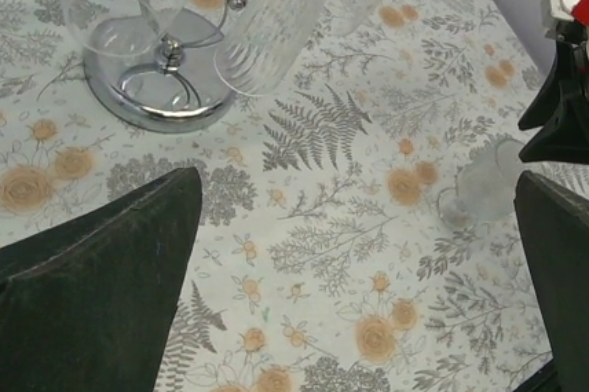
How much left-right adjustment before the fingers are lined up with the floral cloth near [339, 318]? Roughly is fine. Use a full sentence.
The lateral offset of the floral cloth near [339, 318] from the gripper fingertips is 2 cm to the left.
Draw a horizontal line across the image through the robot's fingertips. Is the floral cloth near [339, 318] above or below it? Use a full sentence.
In the image, the floral cloth near [339, 318] is below the robot's fingertips.
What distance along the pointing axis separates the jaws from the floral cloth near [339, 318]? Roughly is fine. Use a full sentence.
The floral cloth near [339, 318] lies ahead of the gripper tips, along the gripper axis, by 9 cm.
